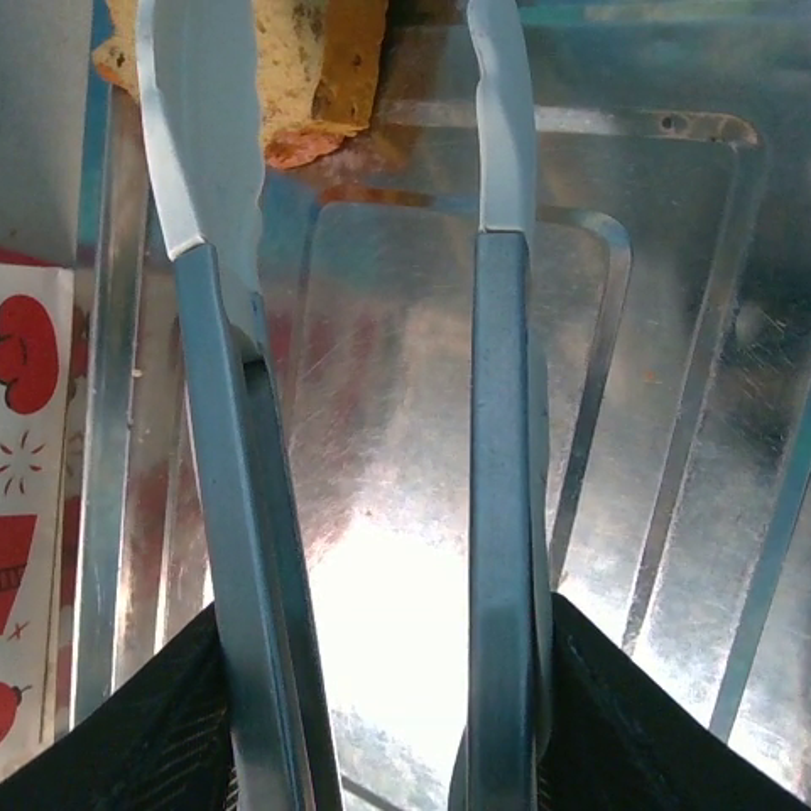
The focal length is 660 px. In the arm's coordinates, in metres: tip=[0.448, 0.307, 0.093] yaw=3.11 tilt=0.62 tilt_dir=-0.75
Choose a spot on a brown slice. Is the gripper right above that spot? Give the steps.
Brown slice: pixel (320, 46)
Going straight down, the gripper lands at: (388, 627)
Error right in the image ≈ -0.043 m
Error up in the image ≈ 0.109 m
Image right, in the arm's axes = (cos(yaw), sin(yaw)) = (cos(3.11), sin(3.11)) = (-1.000, 0.032)
Image up, in the arm's axes = (-sin(yaw), cos(yaw)) = (-0.032, -1.000)
Move = error right × image right + error up × image up = -0.043 × (-1.000, 0.032) + 0.109 × (-0.032, -1.000) = (0.040, -0.110) m
New position = tip + move = (0.448, 0.307) + (0.040, -0.110) = (0.488, 0.197) m
Length of the move = √(0.040² + (-0.110)²) = 0.117 m
Lined up (within 0.02 m)? 0.117 ≥ 0.02, so no
